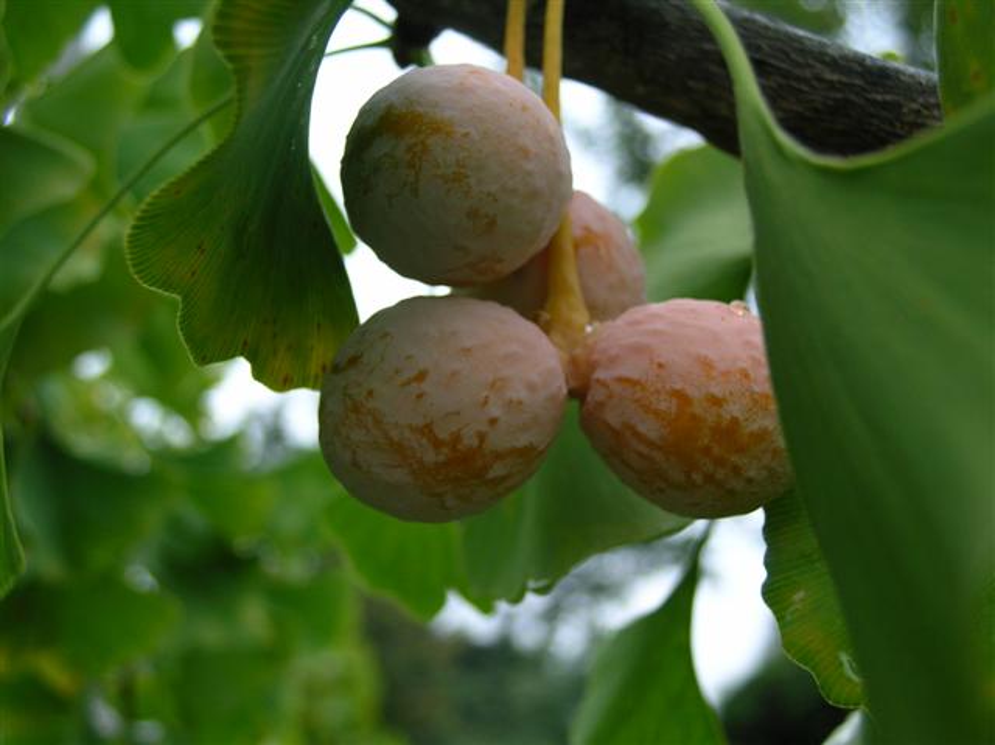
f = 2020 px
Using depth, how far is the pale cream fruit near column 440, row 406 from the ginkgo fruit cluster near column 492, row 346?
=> 8 millimetres
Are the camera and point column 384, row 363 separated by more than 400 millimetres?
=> nope
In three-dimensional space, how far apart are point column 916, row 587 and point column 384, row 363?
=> 65 millimetres
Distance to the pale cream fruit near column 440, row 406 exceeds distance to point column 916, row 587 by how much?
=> 44 millimetres
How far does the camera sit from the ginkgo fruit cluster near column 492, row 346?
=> 197 millimetres
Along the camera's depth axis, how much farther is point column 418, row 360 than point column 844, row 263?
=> 32 millimetres
